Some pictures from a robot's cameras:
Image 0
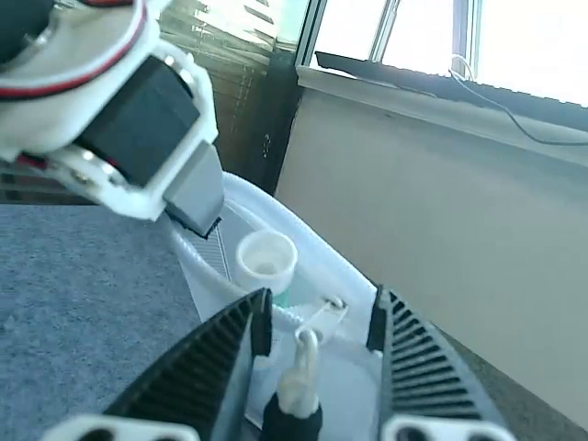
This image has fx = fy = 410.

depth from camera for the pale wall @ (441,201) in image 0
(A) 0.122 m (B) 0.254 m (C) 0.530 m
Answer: (C)
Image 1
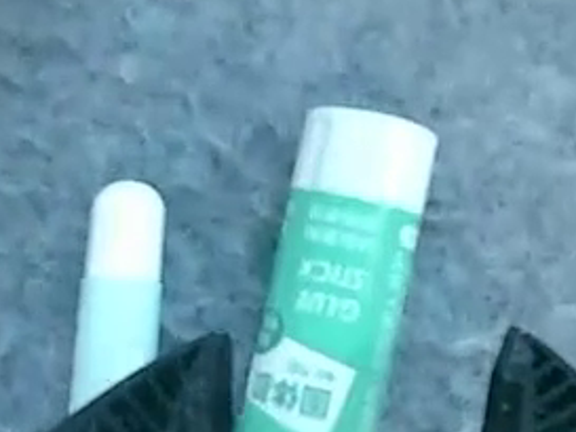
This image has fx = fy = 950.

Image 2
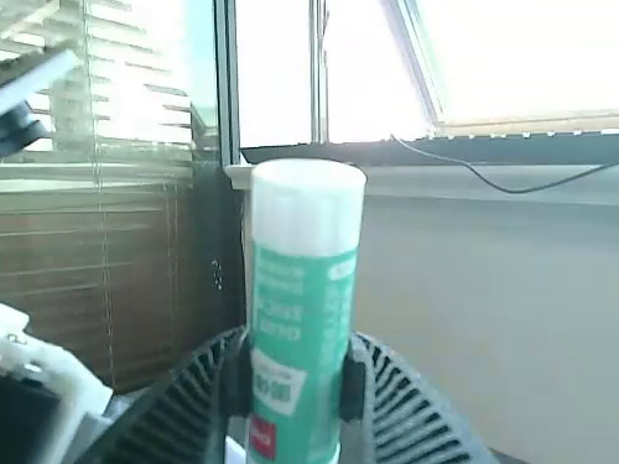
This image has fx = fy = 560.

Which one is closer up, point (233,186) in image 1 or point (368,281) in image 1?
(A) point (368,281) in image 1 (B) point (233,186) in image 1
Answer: (A)
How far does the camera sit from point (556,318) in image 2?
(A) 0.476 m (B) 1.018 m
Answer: (A)
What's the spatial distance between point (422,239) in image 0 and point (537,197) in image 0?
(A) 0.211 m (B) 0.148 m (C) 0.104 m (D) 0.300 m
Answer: (B)
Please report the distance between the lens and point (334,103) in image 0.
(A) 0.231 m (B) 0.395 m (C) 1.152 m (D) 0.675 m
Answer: (D)
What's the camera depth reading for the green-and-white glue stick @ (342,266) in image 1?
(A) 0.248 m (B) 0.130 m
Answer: (B)
